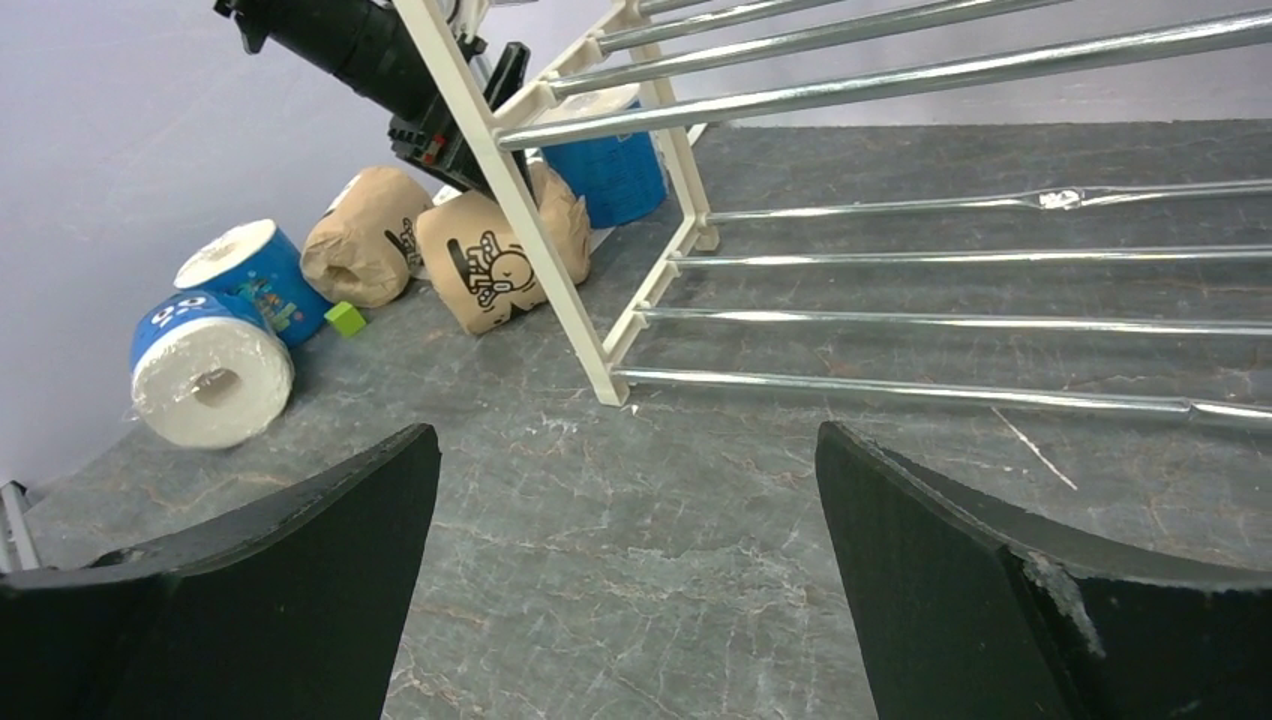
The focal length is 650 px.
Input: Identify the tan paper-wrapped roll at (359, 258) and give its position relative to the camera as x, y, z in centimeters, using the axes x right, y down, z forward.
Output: (-26.0, -9.8, 61.2)
